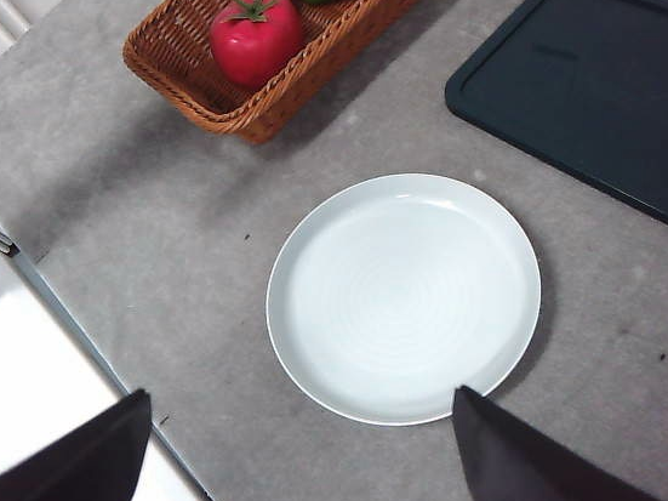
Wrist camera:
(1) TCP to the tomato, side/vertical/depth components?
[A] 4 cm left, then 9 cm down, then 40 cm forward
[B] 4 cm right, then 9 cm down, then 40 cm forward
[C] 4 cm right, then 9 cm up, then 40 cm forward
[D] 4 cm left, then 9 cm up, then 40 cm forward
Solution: [D] 4 cm left, then 9 cm up, then 40 cm forward
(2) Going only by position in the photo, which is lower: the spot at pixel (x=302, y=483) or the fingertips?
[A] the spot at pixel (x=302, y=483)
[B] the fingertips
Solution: [A] the spot at pixel (x=302, y=483)
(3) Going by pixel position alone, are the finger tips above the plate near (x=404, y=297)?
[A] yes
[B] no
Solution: [B] no
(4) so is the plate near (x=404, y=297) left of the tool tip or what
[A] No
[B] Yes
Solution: [A] No
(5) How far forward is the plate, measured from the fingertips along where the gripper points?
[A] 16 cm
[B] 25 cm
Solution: [B] 25 cm
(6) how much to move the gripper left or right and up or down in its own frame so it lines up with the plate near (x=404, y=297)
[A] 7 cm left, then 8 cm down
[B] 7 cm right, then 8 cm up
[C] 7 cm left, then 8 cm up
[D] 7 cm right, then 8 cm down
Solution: [D] 7 cm right, then 8 cm down
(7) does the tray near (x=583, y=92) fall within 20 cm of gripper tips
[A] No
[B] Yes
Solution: [A] No
